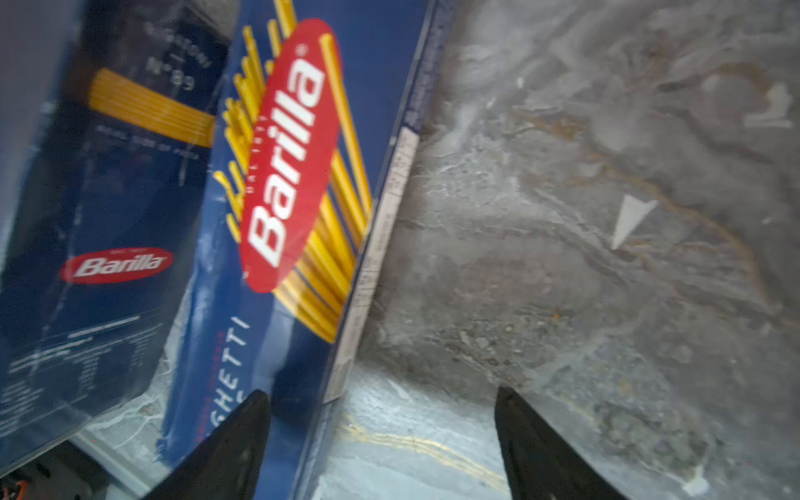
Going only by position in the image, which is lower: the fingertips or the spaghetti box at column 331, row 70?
the fingertips
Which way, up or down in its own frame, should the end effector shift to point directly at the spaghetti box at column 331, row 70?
up
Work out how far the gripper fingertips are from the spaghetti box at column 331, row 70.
approx 10cm
